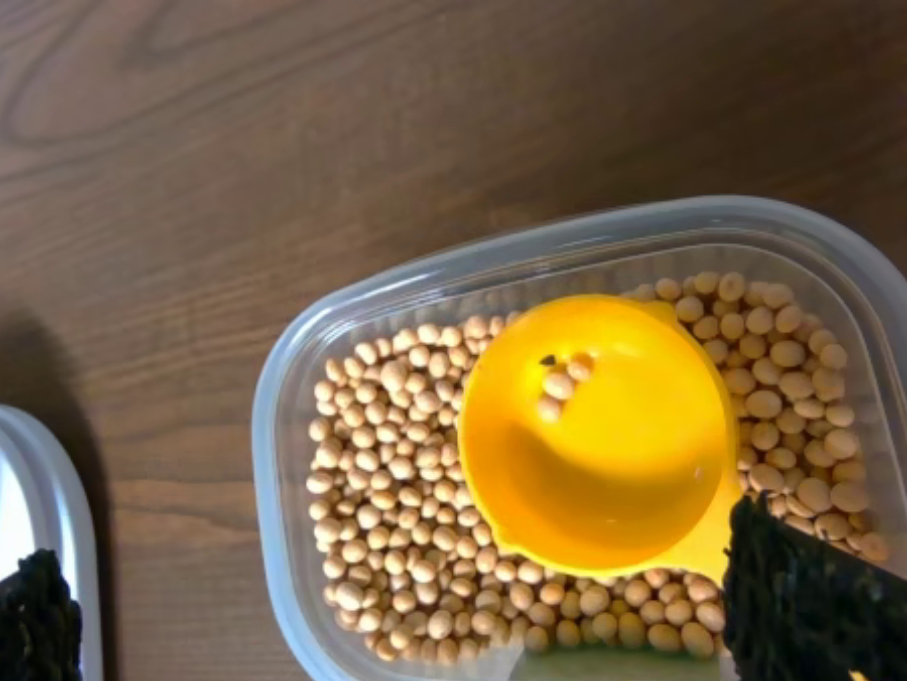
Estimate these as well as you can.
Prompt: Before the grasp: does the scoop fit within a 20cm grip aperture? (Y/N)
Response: Y

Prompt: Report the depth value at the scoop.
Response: 17.6cm

